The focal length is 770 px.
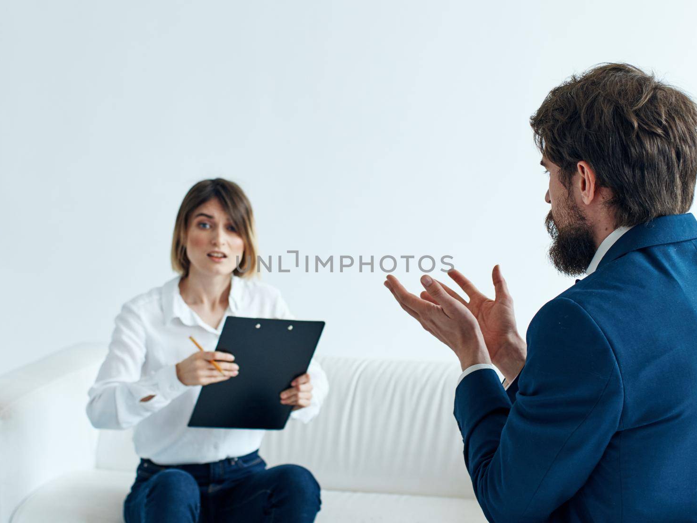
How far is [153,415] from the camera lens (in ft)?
6.67

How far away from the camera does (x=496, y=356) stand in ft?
4.55

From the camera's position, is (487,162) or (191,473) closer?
(191,473)

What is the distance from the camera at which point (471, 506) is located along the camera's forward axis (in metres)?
2.18

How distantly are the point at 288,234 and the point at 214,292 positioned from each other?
1.03 m

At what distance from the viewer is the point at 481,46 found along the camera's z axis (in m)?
3.01

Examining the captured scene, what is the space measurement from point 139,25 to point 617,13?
193 cm

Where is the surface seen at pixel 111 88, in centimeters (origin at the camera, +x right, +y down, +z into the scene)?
(-102, -74, 332)

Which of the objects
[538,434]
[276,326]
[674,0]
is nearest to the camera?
[538,434]

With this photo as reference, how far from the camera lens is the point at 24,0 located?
337 centimetres

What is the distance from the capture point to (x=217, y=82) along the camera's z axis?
321cm

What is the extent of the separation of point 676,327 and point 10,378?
6.46 feet

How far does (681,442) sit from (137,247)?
8.89 ft

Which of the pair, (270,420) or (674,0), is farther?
(674,0)

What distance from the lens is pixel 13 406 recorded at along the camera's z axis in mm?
2129

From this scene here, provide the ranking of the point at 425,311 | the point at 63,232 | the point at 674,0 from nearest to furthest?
the point at 425,311
the point at 674,0
the point at 63,232

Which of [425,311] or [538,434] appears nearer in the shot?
[538,434]

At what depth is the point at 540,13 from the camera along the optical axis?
9.71 ft

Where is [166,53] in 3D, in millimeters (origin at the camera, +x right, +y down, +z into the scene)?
(-769, -879, 3251)

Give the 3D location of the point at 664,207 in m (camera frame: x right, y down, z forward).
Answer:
(0.45, -0.08, 1.10)

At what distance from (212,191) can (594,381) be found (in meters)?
1.43

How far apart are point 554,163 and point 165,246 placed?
2411 mm

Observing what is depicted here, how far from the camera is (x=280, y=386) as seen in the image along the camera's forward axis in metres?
2.02
